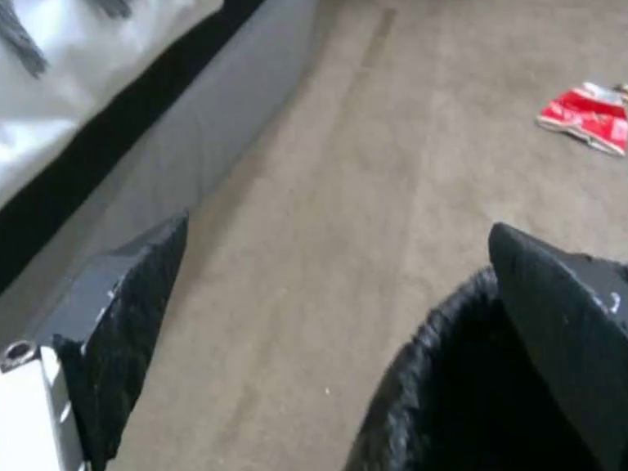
**Would you say pixel 425,437 lies more than 40 cm from where the camera is?**
no

**What is the depth separation between pixel 148,114 and pixel 430,133, the farther of the two? A rough figure will do. Reply in plain English.**
Estimated 35 cm.

**What's the camera depth reading for pixel 474,197? A rough figure will do. Reply in plain English.**
I'd say 74 cm.

**What's the depth of pixel 26,248 in this frame? A rough figure will do. Reply in plain English.**
The camera is 37 cm from pixel 26,248.

